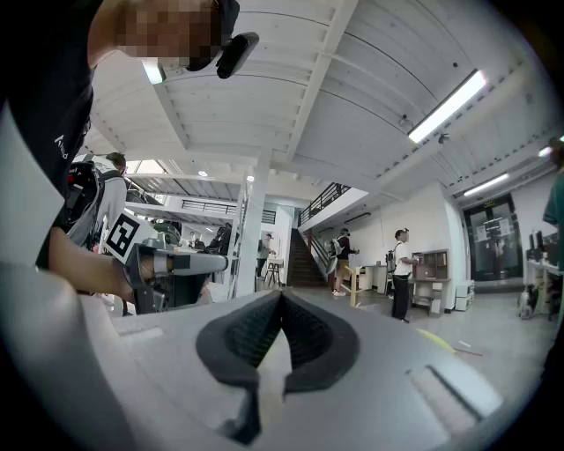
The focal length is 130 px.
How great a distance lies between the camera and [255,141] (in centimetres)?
218.8

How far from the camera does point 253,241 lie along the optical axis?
191.5 centimetres

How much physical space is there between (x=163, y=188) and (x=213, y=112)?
59.02 inches

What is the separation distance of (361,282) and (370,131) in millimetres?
4215

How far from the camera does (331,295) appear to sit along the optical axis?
3.139 meters

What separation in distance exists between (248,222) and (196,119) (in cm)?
199.1

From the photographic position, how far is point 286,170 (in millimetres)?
2496

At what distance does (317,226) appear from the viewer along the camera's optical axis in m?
6.006

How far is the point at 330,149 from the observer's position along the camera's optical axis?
2191 mm

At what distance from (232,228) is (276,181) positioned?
712.5cm

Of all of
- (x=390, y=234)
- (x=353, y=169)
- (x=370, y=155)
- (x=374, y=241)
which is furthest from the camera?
(x=374, y=241)

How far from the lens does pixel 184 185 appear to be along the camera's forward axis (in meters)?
1.655

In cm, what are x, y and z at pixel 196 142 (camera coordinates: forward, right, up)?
(214.9, -172.2, 163.7)

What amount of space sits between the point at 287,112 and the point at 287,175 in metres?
6.745

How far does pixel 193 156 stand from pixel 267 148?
5.011 ft

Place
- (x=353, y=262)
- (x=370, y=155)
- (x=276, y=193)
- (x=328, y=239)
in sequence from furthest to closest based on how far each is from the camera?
(x=276, y=193)
(x=328, y=239)
(x=353, y=262)
(x=370, y=155)

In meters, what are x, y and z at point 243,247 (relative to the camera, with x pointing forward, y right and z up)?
(1.870, -0.570, -0.350)

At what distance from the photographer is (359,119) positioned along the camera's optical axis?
1.495 meters

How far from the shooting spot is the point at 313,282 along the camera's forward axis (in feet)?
14.072

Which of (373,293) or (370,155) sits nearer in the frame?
(370,155)

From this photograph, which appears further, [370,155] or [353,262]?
[353,262]

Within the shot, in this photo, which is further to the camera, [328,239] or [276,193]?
[276,193]

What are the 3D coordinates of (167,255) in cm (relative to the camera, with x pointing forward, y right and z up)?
(16.2, -17.5, -4.7)
